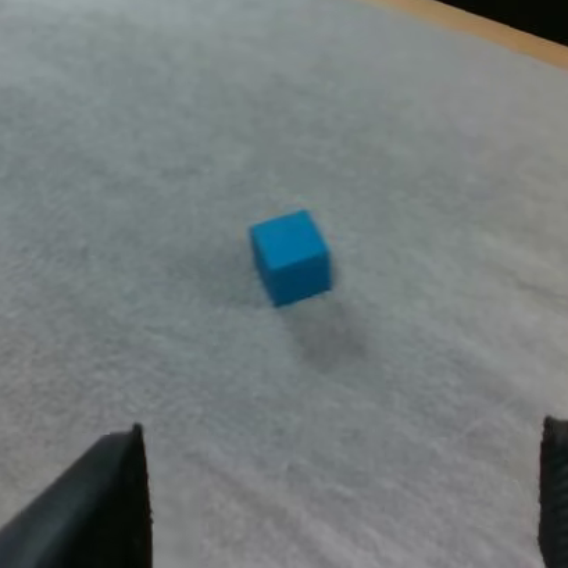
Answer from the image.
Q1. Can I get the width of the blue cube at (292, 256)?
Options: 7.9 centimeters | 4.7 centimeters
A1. 4.7 centimeters

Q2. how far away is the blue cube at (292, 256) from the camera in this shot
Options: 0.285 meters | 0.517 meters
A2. 0.517 meters

